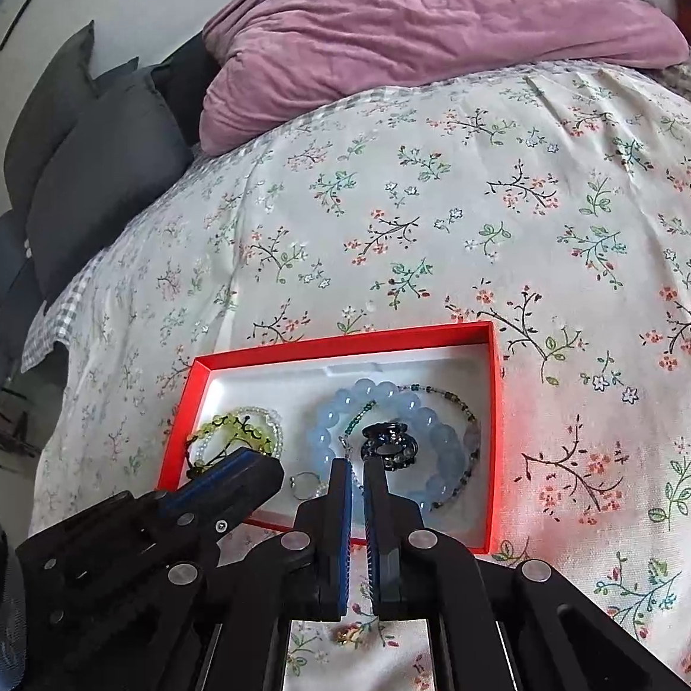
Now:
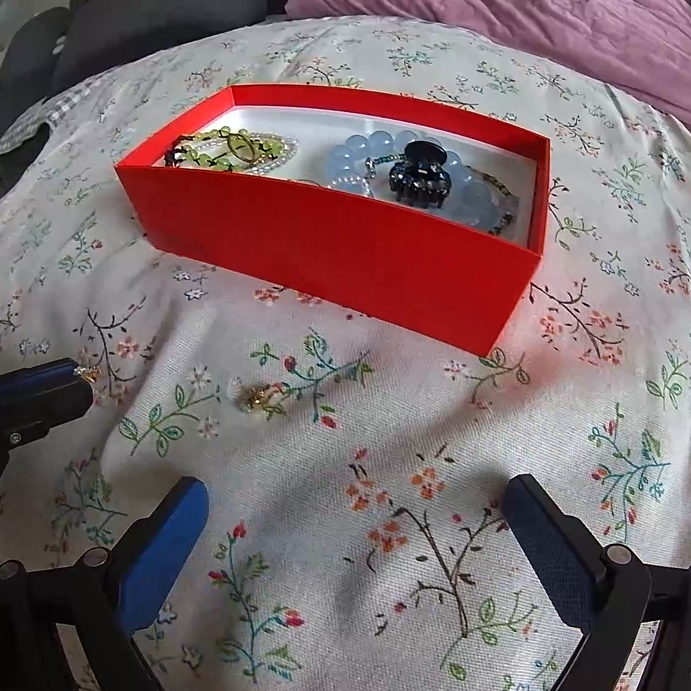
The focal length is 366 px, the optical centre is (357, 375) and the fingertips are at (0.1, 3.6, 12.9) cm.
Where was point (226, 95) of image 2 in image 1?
[201, 367]
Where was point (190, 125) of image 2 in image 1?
[188, 418]
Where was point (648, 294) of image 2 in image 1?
[649, 388]
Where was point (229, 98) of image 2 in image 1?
[205, 370]
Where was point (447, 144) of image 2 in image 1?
[402, 373]
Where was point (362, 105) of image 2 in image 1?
[316, 349]
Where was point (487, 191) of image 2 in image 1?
[449, 431]
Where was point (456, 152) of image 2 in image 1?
[413, 379]
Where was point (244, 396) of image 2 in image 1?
[335, 636]
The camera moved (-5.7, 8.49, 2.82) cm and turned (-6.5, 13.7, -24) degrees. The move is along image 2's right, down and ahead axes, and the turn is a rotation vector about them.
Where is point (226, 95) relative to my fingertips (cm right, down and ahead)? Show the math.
Same point in image 1: (201, 367)
Lens distortion: too large to triangulate
Depth ≈ 15.5 cm
Right of the camera ≈ -7.6 cm
Down from the camera ≈ -16.2 cm
From the fingertips = (right, down, depth) - fingertips = (-7.6, -16.2, 15.5) - (0.1, 3.6, 12.9) = (-7.7, -19.8, 2.6) cm
Between the fingers? no
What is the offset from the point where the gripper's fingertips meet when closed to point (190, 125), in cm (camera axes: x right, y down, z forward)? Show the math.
Same point in image 1: (188, 418)
Lens distortion: too large to triangulate
Depth ≈ 14.6 cm
Right of the camera ≈ -8.9 cm
Down from the camera ≈ -13.3 cm
From the fingertips = (right, down, depth) - fingertips = (-8.9, -13.3, 14.6) - (0.1, 3.6, 12.9) = (-9.0, -16.9, 1.7) cm
Between the fingers? no
